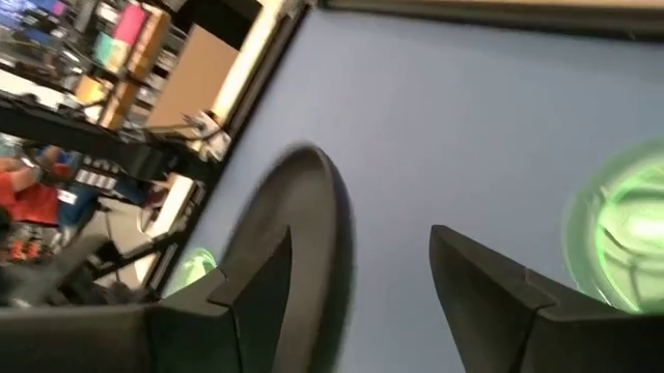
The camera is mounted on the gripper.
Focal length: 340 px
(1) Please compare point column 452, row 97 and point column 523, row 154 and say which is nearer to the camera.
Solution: point column 523, row 154
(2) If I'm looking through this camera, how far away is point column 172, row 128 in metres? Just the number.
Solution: 0.595
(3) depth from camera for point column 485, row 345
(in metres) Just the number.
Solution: 0.078
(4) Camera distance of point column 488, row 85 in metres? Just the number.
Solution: 0.323
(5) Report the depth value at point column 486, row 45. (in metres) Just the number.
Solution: 0.336
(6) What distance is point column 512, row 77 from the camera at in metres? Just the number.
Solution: 0.308
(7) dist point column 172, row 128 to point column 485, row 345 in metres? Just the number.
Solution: 0.624
